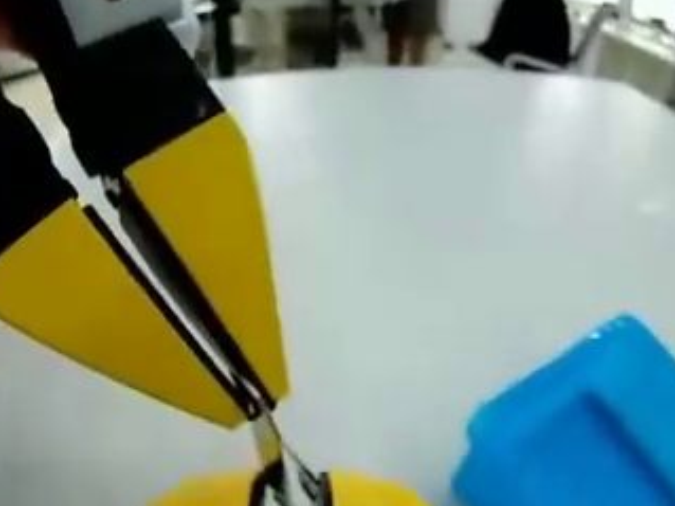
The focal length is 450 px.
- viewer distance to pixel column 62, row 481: 16.4 cm
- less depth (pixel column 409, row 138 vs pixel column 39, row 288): pixel column 39, row 288
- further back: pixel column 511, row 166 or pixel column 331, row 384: pixel column 511, row 166
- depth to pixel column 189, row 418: 20.5 cm
